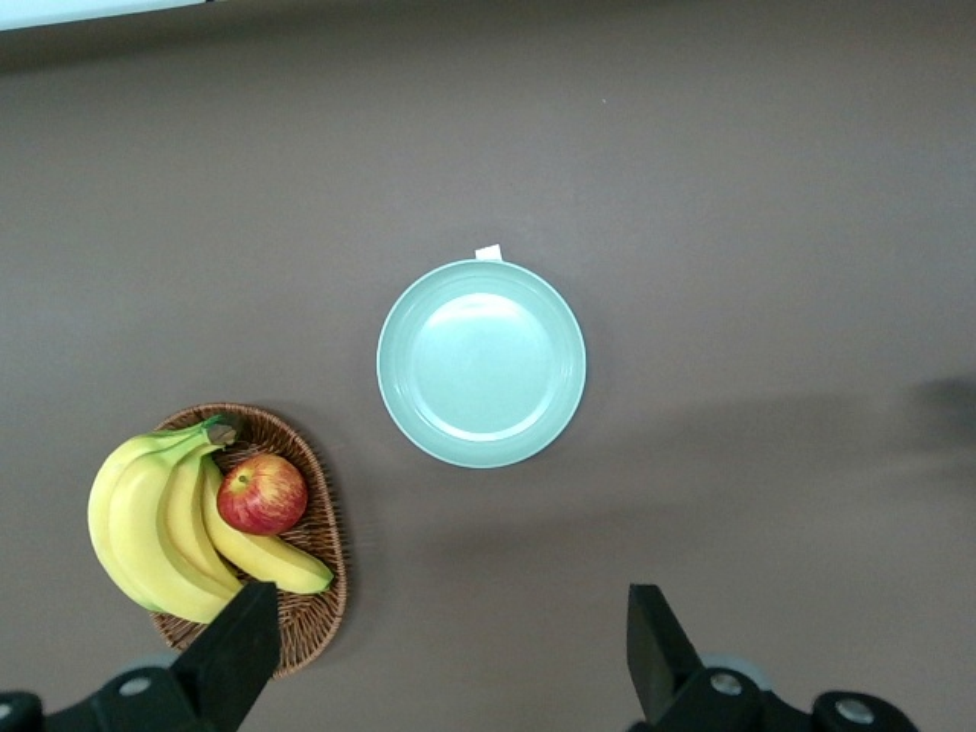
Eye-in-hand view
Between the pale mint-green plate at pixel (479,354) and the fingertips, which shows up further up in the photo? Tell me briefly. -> The pale mint-green plate at pixel (479,354) is further up in the photo.
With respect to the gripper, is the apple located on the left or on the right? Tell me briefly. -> Left, no doubt.
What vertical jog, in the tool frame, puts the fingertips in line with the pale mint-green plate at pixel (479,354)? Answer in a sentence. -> It's 0.043 m up.
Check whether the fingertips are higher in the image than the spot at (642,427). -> No.
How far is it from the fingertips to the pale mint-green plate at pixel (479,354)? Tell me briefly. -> 0.419 m.
